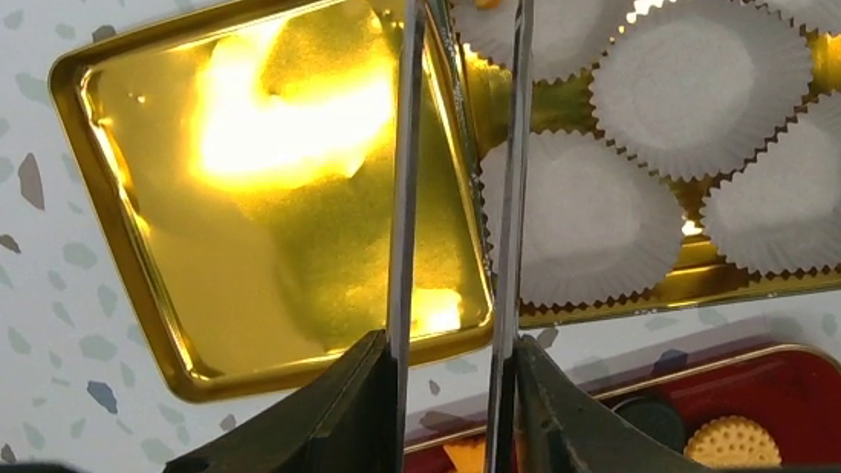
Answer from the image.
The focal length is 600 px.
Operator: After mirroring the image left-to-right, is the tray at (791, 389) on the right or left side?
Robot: Left
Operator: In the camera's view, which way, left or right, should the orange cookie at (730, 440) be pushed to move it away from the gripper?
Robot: Right
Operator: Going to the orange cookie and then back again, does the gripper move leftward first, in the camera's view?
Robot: No
